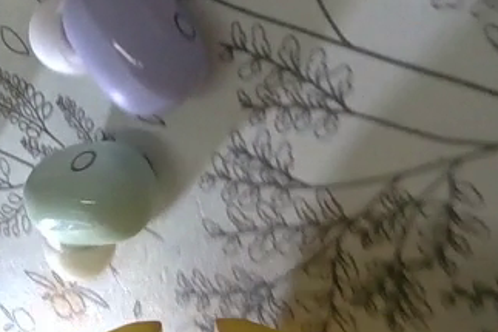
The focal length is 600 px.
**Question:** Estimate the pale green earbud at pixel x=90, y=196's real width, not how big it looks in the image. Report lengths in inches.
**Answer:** 0.8 inches.

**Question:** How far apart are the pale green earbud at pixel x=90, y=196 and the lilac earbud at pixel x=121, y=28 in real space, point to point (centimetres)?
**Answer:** 2.5 centimetres.

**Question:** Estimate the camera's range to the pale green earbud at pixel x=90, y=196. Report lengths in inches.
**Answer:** 3.4 inches.

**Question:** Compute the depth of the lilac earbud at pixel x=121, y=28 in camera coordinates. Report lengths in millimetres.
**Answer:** 76 millimetres.

